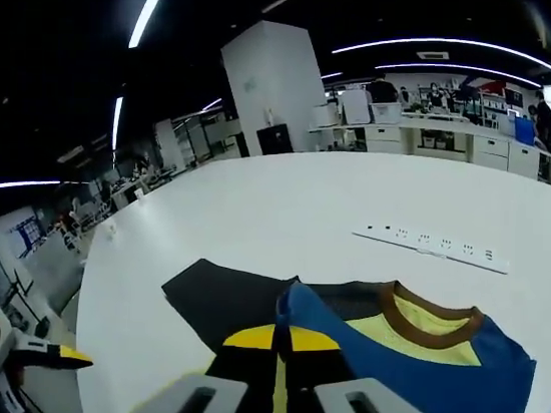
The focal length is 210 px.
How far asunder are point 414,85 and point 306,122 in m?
4.744

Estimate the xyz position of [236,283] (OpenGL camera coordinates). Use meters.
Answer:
(-0.060, -0.117, -0.306)

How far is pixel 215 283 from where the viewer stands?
1.036 feet

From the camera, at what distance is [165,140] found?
5.353m

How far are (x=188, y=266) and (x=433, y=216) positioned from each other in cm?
50.4

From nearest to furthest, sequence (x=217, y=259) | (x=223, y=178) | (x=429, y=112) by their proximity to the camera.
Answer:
(x=217, y=259), (x=223, y=178), (x=429, y=112)

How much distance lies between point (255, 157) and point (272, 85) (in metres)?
1.611

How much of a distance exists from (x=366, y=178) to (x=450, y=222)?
307 mm

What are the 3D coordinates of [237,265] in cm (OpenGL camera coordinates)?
(-6.6, -10.3, -35.8)

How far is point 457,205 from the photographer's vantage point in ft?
1.124

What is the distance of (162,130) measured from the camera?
17.194 feet

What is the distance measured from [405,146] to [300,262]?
84.50 inches

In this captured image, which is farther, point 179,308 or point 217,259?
point 217,259

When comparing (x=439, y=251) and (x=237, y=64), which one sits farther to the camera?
(x=237, y=64)

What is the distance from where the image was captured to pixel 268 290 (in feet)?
0.919

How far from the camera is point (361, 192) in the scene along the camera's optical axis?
1.657 ft

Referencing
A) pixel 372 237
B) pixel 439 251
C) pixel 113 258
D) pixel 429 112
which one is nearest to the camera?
pixel 439 251

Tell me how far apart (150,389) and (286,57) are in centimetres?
316.8

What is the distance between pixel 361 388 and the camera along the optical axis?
0.044 m

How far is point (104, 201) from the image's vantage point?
3636mm

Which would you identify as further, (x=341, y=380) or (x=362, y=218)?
(x=362, y=218)

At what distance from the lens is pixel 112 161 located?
14.196 ft

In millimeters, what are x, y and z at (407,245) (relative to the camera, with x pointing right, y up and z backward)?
(214, -58, -291)
